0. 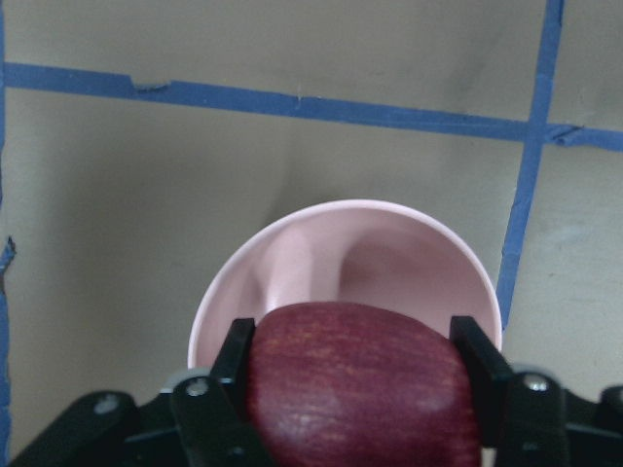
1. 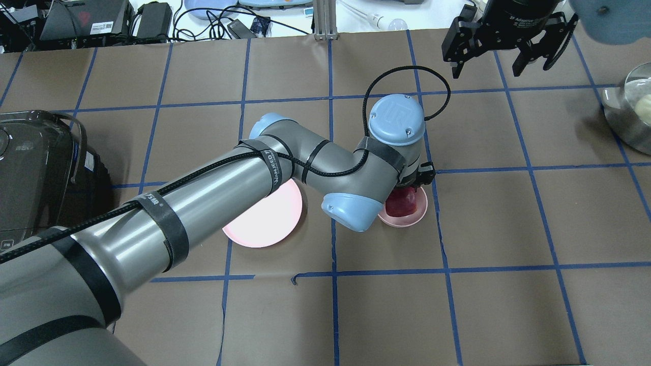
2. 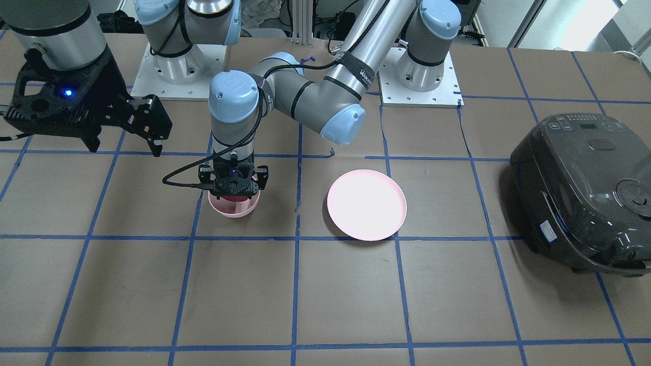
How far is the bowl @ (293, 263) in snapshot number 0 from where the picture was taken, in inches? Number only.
8.5
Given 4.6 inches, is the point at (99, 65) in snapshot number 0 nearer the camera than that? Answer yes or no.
no
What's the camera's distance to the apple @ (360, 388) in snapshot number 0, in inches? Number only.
4.9
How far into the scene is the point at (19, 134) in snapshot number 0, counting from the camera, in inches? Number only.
7.5
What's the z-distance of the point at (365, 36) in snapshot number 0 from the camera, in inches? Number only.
8.0
